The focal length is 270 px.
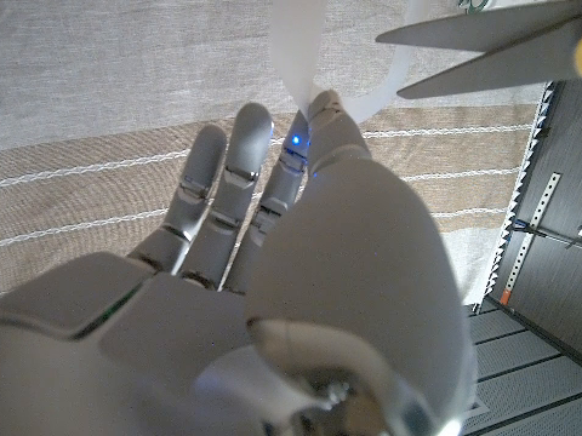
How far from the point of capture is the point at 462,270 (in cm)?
91.9

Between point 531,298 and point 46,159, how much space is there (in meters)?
2.547

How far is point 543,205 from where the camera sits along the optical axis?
1745mm

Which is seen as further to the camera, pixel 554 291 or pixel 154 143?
pixel 554 291

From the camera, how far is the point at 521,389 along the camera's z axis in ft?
4.994

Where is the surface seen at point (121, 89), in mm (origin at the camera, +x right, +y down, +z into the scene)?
(-324, -227, 507)

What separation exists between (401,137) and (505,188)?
15.81 inches

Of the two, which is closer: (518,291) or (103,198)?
(103,198)

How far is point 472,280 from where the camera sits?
0.946 m

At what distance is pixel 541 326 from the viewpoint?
1817 mm

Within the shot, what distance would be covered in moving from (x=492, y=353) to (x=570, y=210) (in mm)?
894

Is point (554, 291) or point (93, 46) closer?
point (93, 46)

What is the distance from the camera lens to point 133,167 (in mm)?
555

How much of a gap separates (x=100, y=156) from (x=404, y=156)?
27.89 inches

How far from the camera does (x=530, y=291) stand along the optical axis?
1.859 meters

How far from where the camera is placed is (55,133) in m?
0.495

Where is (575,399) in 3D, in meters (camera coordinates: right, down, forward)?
(1.509, 0.895, 1.482)

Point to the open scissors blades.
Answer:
(491, 42)
